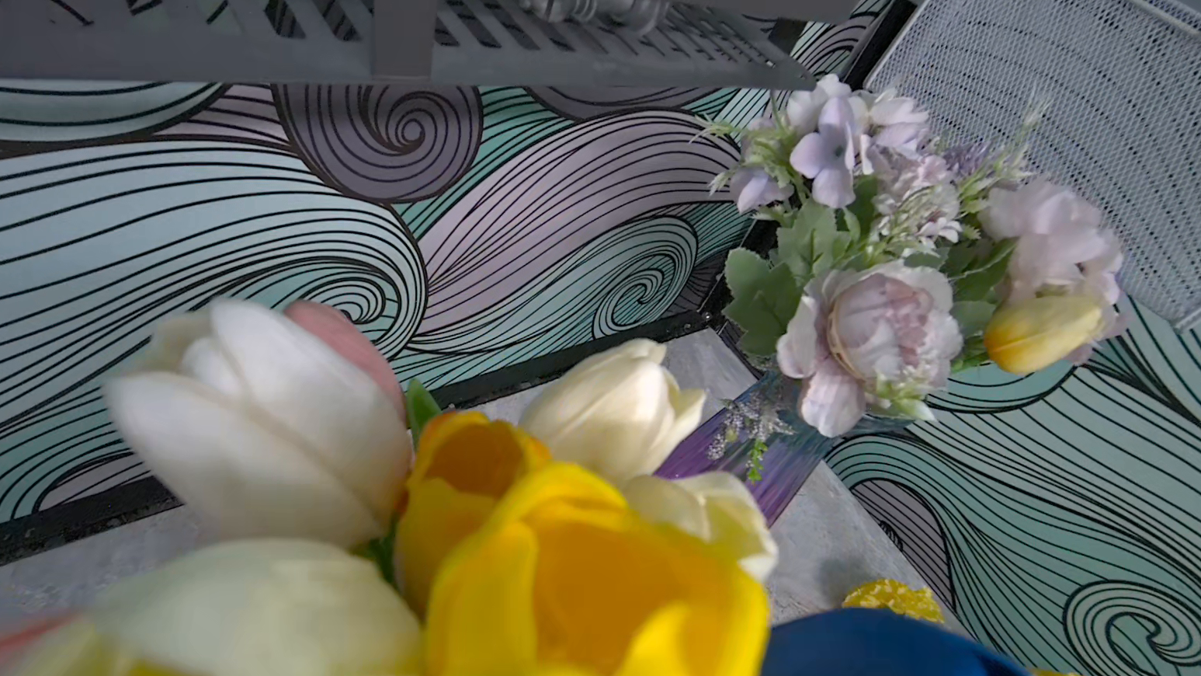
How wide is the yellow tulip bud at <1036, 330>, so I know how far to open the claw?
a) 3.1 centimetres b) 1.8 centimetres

a

